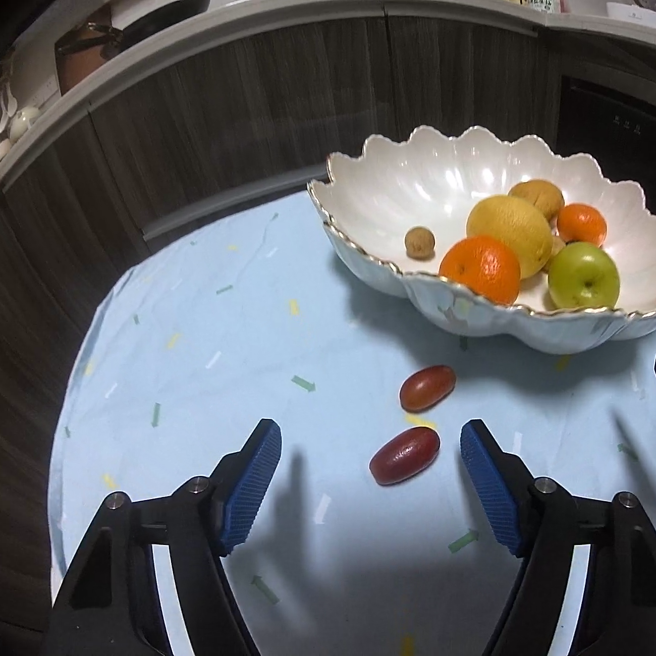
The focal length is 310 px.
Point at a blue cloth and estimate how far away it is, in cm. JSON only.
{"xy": [198, 344], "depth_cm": 19.3}
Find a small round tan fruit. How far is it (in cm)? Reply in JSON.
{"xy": [419, 240], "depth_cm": 20.6}
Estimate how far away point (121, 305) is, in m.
0.23
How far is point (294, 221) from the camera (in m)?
0.28
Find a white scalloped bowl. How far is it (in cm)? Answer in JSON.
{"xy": [428, 180], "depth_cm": 27.2}
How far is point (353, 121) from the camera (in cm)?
48.8
